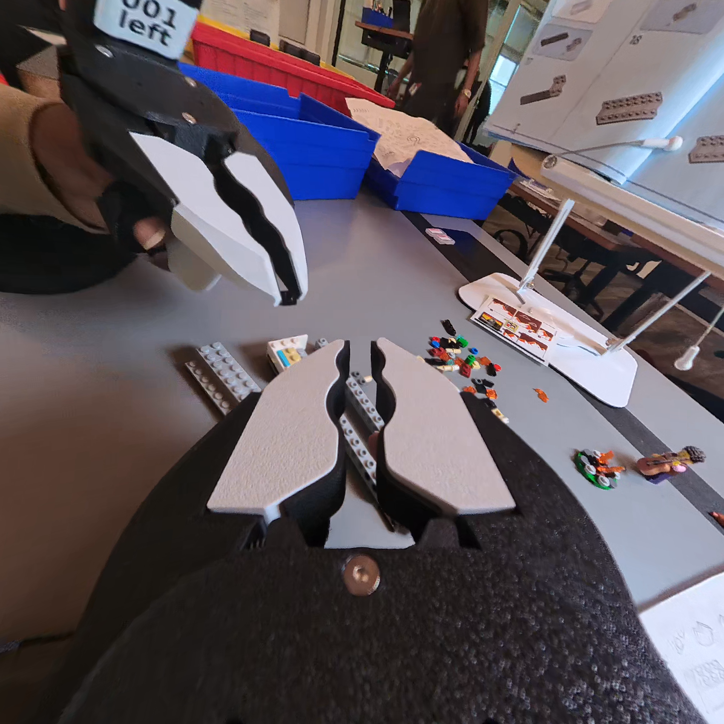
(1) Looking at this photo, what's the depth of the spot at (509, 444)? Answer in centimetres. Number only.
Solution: 7.8
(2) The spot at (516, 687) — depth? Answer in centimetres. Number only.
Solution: 3.9
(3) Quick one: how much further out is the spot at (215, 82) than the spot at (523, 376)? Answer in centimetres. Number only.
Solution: 14.4
